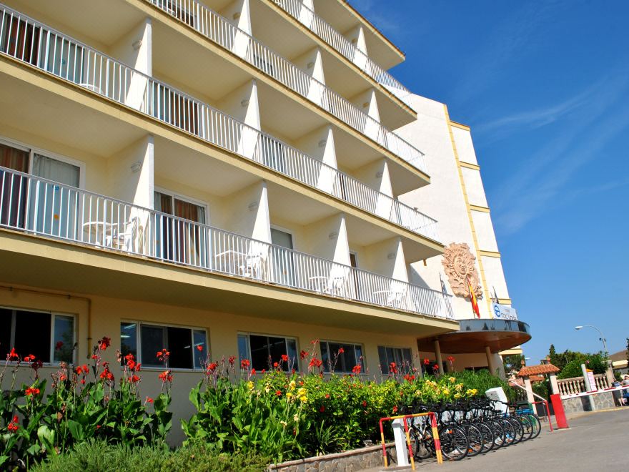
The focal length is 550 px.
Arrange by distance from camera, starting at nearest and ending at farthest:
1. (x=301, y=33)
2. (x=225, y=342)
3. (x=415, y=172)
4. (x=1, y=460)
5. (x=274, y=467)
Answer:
(x=1, y=460), (x=274, y=467), (x=225, y=342), (x=301, y=33), (x=415, y=172)

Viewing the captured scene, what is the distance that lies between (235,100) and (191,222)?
581 centimetres

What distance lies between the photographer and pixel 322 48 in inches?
793

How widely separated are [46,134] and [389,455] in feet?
32.0

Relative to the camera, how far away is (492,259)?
31.8 m

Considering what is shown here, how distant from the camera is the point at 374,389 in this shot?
1316cm

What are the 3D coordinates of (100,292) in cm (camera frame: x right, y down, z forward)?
(-421, 110, 1077)

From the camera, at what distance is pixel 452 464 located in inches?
412

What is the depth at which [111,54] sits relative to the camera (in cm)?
1383

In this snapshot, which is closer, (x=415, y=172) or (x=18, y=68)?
(x=18, y=68)

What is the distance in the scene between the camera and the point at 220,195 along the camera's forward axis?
1517 cm

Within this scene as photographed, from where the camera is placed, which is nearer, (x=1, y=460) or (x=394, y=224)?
(x=1, y=460)

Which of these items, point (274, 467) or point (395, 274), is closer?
point (274, 467)

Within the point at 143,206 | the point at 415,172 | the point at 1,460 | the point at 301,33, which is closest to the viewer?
the point at 1,460

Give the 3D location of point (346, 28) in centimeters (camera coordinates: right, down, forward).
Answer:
(138, -900, 2396)

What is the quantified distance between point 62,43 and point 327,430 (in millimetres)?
9388

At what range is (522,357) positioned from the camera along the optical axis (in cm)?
7806

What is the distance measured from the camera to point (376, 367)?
18.7 meters

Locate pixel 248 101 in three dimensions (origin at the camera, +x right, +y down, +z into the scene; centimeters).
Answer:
(-189, -385, 1575)

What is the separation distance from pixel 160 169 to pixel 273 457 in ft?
23.9

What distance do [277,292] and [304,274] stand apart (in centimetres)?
191

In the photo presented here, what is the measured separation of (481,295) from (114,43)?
2294 centimetres

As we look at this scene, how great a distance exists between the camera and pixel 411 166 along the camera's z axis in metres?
22.9
